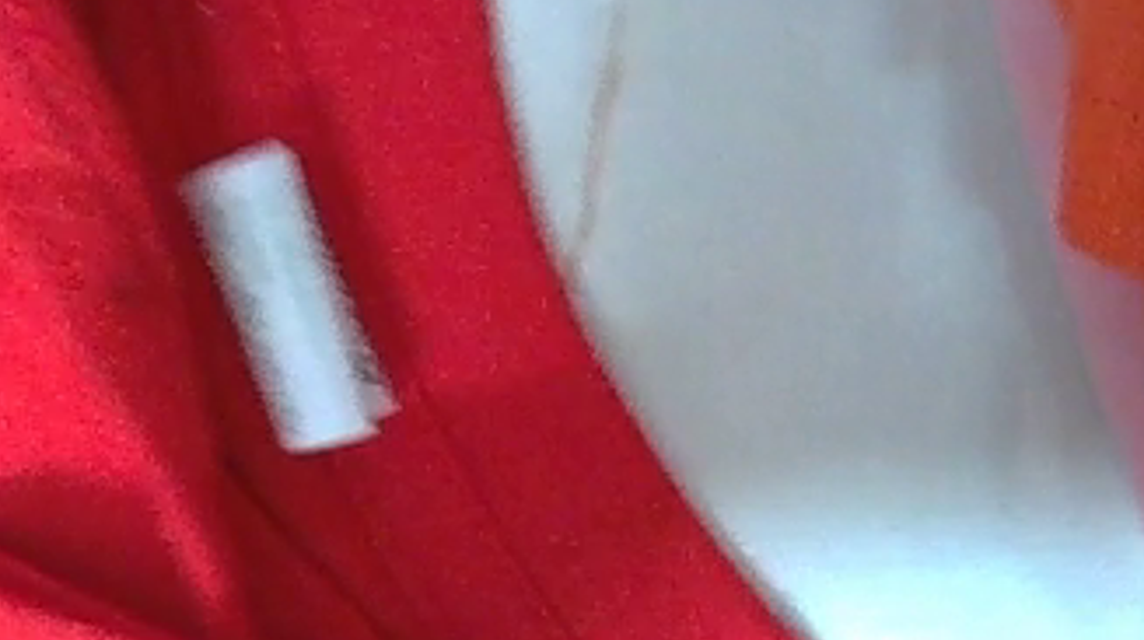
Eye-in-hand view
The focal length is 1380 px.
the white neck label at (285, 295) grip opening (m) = 0.01
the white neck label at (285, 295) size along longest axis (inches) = 1
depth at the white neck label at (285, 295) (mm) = 120
